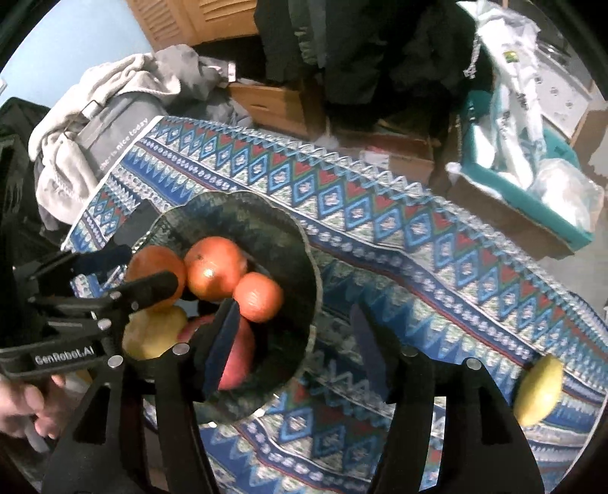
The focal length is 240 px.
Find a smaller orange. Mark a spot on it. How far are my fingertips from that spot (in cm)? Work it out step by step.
Where the fingertips would meet: pixel (296, 310), depth ≈ 12.9 cm
Smaller orange: pixel (258, 295), depth ≈ 19.9 cm
Ahead = object depth − fingertip depth = 19.9 − 12.9 = 7.0 cm
Right of the fingertips ≈ -3.2 cm
Down from the fingertips ≈ 0.7 cm
Total distance = √(ahead² + right² + down²) = √(7.0² + (-3.2)² + 0.7²) = 7.7 cm
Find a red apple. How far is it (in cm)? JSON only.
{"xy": [239, 361], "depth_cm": 16.7}
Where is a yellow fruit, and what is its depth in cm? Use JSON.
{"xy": [151, 333], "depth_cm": 18.6}
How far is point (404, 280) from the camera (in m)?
0.190
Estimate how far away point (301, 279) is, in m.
0.233
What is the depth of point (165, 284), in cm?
13.4
